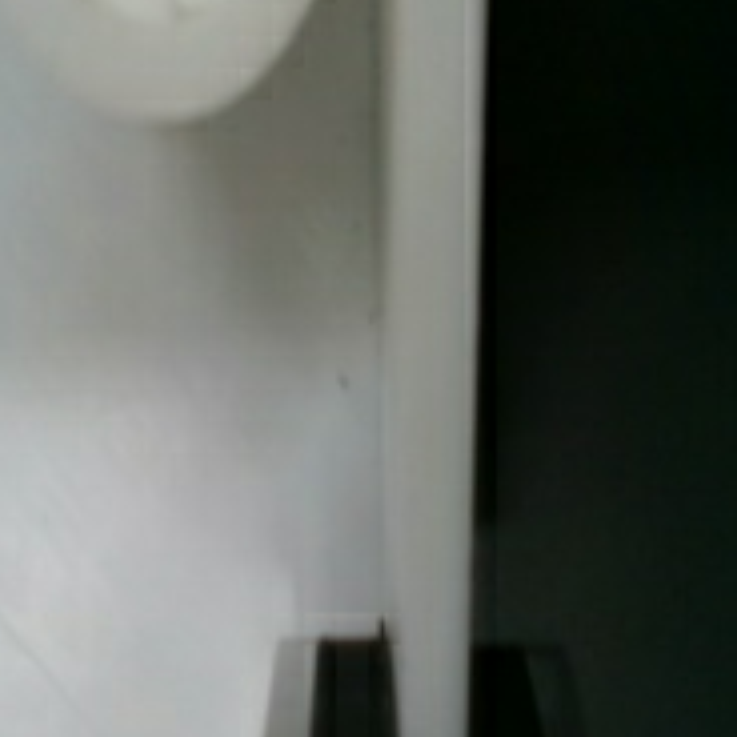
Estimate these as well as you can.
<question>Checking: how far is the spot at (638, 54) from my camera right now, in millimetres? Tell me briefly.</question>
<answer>The range from the camera to the spot at (638, 54) is 113mm.</answer>
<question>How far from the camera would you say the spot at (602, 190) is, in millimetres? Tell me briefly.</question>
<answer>The camera sees the spot at (602, 190) at a depth of 117mm.</answer>
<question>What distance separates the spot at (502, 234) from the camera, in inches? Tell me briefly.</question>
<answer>Looking through the camera, the spot at (502, 234) is about 4.7in away.</answer>
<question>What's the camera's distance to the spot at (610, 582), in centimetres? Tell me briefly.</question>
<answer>The spot at (610, 582) is at a depth of 13.5cm.</answer>
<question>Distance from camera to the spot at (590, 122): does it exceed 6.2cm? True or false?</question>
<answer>True.</answer>
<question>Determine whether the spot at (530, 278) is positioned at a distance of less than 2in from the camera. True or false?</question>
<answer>False.</answer>
